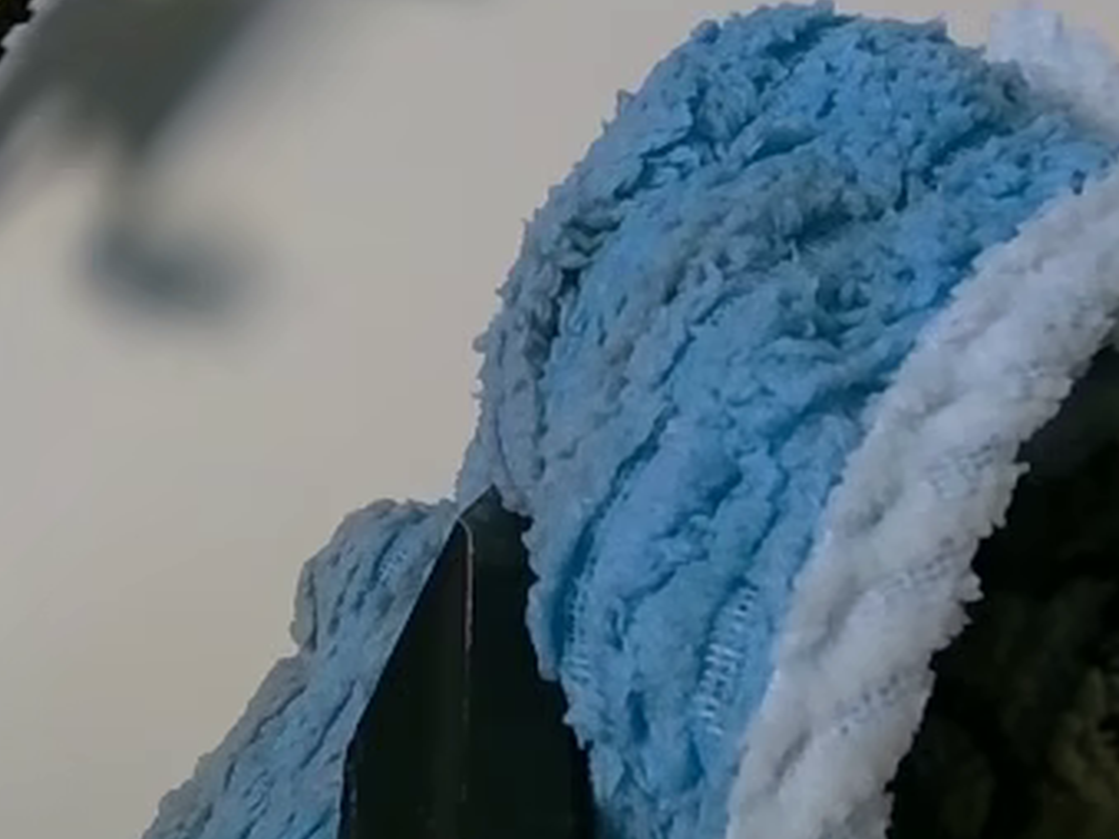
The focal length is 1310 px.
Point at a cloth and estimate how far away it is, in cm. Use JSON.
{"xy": [1018, 381], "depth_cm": 8.0}
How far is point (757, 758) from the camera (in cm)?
7.6
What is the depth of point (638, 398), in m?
0.096
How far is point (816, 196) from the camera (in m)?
0.100
